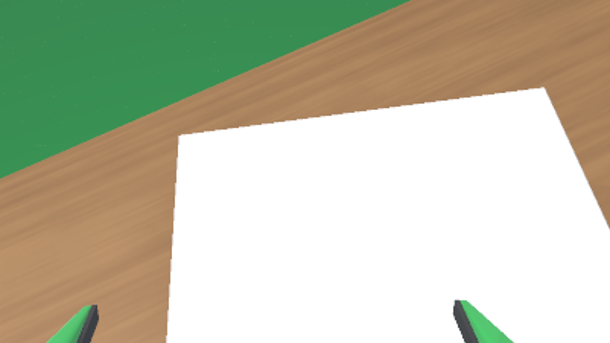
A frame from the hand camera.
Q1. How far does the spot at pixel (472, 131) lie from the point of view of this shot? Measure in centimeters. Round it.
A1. Close to 29 centimeters.

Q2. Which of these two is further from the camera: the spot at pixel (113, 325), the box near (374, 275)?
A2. Looks like the spot at pixel (113, 325).

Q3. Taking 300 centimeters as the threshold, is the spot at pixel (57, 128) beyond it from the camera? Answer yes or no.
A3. no

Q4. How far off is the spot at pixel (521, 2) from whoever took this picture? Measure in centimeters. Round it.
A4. It's roughly 43 centimeters from the lens.

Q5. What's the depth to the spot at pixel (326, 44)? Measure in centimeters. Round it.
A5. Roughly 42 centimeters from the viewpoint.

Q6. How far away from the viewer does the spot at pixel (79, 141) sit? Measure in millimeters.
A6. It's roughly 1634 millimeters from the lens.

